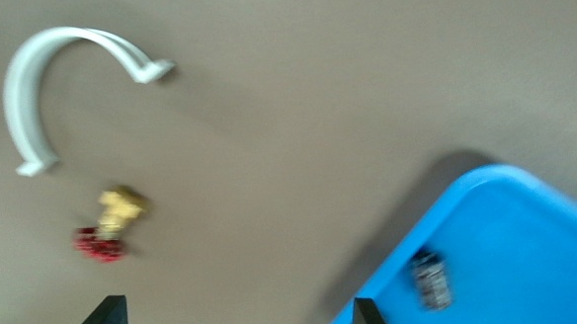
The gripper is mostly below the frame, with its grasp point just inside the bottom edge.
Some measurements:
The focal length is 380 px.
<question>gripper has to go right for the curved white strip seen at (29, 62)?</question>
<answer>No</answer>
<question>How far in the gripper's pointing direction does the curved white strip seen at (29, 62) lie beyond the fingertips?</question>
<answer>21.1 cm</answer>
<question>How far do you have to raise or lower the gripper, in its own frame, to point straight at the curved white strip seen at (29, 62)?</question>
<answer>Up: 14.9 cm</answer>
